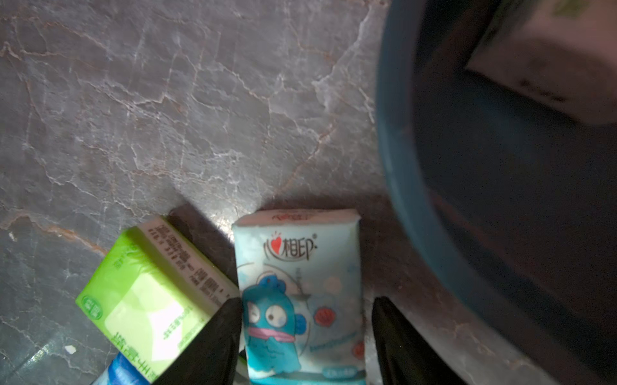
State the gripper-frame displacement from the fingertips to the pale blue cartoon pack at (296, 247). Report lengths in cm. left by 0.4, then up by 3.0, then forward by 0.4
what correction lines the end effector up with the light green pack at (157, 290)? horizontal and vertical
Report lengths in cm. left by 6.7, then up by 0.6
